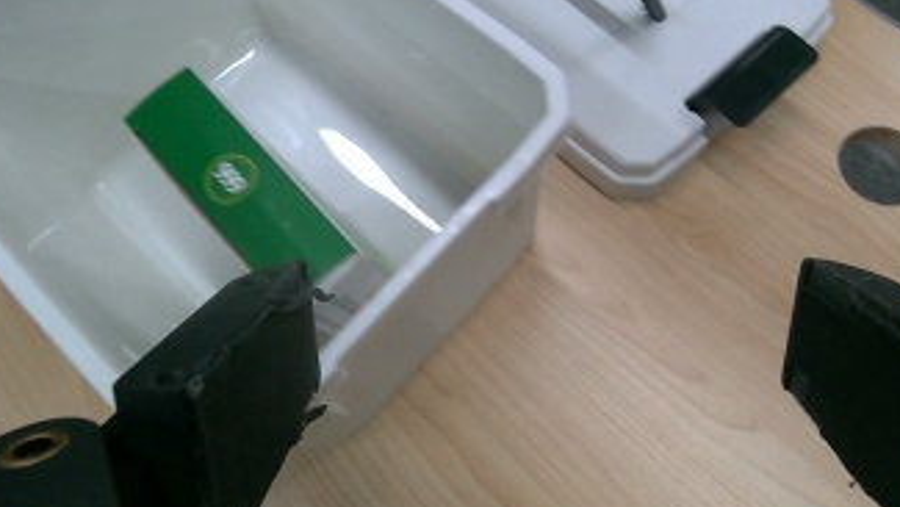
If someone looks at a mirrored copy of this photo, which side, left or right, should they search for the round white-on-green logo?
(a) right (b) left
a
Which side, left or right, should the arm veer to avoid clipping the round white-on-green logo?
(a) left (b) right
b
